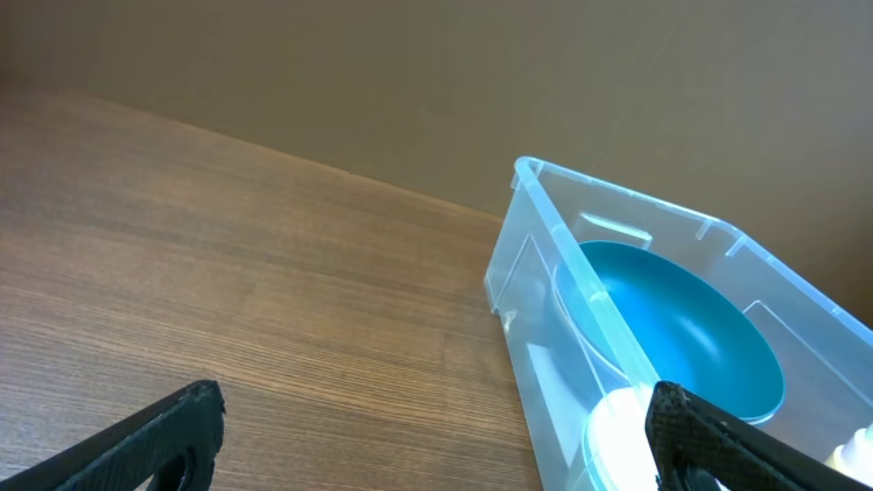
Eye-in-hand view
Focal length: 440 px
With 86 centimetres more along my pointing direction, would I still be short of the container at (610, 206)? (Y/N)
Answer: N
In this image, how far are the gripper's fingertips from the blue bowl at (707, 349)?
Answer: The separation between the fingertips and the blue bowl at (707, 349) measures 41.8 centimetres.
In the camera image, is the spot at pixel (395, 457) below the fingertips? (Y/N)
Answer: Y.
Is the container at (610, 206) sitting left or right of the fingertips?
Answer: With respect to the fingers, the container at (610, 206) is located on the right.
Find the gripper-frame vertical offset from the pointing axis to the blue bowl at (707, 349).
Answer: For the arm to point straight at the blue bowl at (707, 349), its up/down shift in the end effector's frame is 20.0 centimetres down.
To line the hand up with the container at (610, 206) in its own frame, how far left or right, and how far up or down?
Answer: The alignment correction needed for the container at (610, 206) in gripper coordinates is 18.4 centimetres right and 9.7 centimetres down.
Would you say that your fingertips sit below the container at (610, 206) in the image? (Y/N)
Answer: Y.
